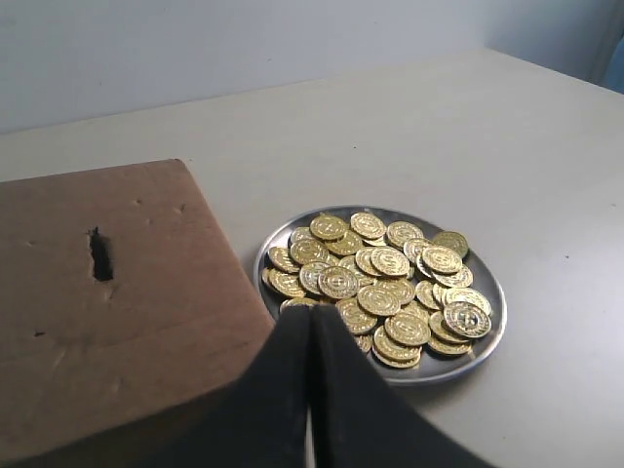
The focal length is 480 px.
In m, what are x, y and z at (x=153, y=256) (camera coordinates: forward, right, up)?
(0.254, -0.083, -0.024)

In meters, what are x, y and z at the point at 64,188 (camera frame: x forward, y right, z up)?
(0.300, -0.152, 0.015)

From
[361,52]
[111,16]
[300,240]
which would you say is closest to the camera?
[300,240]

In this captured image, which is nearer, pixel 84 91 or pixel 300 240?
pixel 300 240

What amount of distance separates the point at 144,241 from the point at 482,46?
938 mm

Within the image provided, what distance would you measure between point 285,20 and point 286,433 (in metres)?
0.710

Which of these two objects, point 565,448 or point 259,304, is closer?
point 259,304

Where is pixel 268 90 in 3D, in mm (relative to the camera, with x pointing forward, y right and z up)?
(743, -64, 189)

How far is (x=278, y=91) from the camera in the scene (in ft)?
2.434

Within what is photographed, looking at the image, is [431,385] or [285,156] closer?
[431,385]

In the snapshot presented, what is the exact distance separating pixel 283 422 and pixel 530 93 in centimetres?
86.3

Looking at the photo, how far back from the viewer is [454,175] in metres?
0.567

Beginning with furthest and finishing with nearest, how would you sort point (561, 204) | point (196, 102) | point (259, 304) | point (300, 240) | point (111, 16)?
point (196, 102) > point (111, 16) > point (561, 204) > point (300, 240) > point (259, 304)

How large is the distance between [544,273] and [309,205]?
228 mm

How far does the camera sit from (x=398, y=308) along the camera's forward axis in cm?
37.5

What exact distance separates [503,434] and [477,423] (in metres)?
0.016

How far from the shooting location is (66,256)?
0.819 ft

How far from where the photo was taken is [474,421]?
30.8 centimetres

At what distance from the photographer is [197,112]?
656 millimetres

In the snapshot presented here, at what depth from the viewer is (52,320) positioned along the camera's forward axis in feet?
0.709

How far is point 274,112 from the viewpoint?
0.677 m

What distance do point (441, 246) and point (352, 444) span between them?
0.384 metres

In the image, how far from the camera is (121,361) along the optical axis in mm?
201
